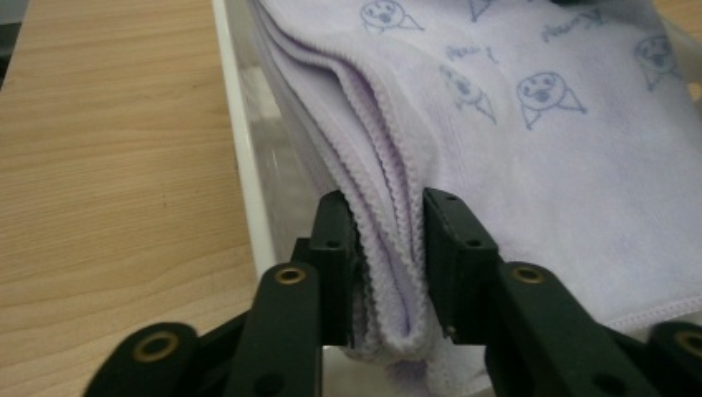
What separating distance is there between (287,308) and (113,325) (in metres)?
0.149

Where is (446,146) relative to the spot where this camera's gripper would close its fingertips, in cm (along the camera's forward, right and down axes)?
(0.4, 2.1, -1.9)

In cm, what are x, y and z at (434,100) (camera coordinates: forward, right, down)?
(12.1, 2.8, -3.3)

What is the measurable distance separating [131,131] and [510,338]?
245 mm

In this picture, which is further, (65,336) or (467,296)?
(65,336)

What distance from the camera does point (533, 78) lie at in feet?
0.516

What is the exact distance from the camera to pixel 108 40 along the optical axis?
0.280m

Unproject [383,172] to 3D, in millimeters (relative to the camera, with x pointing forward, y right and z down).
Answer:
(98, 9, -7)

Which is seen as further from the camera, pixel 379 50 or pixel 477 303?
pixel 379 50

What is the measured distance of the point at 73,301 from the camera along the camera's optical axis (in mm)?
170

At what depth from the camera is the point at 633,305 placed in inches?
4.44

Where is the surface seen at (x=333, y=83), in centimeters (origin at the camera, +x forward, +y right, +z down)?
(11.6, -0.6, -3.7)

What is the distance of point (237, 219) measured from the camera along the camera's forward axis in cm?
19.6

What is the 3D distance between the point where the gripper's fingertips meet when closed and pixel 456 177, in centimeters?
2.5

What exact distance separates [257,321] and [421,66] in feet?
0.333

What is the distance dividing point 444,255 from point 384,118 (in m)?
0.041

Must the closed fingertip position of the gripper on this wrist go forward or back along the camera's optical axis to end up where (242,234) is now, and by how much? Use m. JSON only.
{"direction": "forward", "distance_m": 0.080}

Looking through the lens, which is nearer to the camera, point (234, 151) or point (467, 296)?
point (467, 296)

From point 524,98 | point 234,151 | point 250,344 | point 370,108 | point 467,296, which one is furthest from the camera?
point 234,151

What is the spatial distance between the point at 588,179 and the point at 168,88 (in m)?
0.258

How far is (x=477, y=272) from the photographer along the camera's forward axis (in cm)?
7.5

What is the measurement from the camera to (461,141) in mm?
120

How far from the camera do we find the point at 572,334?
0.054 metres

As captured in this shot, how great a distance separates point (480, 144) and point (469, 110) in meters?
0.014

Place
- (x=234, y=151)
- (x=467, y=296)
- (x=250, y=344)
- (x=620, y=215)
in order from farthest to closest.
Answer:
(x=234, y=151), (x=620, y=215), (x=467, y=296), (x=250, y=344)

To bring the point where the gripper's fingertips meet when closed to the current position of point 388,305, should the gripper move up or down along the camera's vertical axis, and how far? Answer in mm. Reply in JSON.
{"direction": "down", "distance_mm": 24}

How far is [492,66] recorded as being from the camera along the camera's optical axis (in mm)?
157
